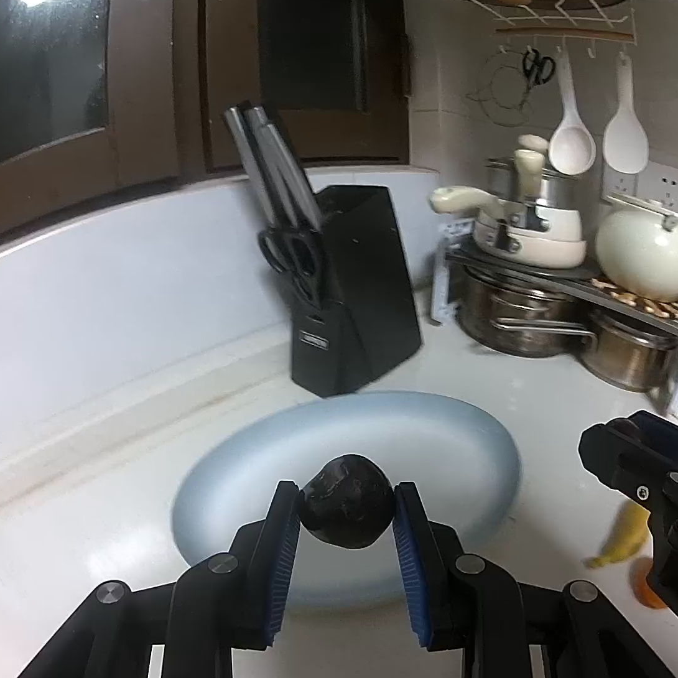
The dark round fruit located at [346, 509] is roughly 1.1 in across.
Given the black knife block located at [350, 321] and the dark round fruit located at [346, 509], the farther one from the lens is the black knife block.
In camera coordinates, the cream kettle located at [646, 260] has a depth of 13.7 in.
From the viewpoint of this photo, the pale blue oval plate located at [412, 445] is 14.5 in away.
